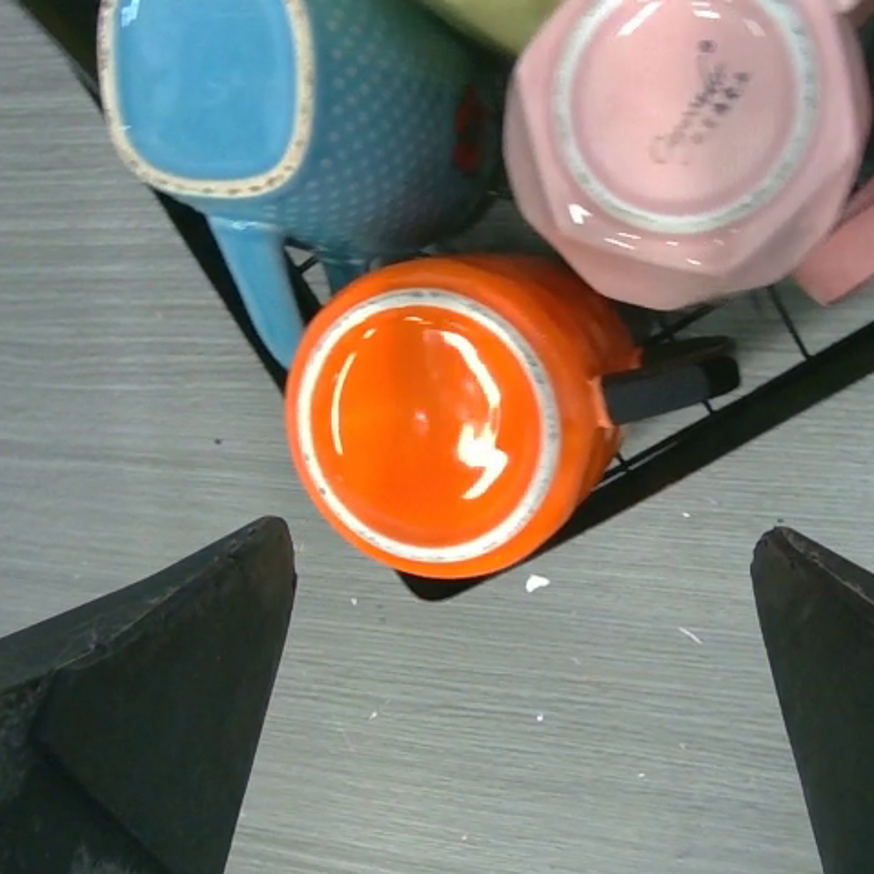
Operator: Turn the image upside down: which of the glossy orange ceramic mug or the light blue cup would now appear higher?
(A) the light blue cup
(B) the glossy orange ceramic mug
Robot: B
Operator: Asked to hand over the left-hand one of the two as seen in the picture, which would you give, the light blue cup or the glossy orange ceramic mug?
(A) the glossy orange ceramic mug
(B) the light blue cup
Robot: B
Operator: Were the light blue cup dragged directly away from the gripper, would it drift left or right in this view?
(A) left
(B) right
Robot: A
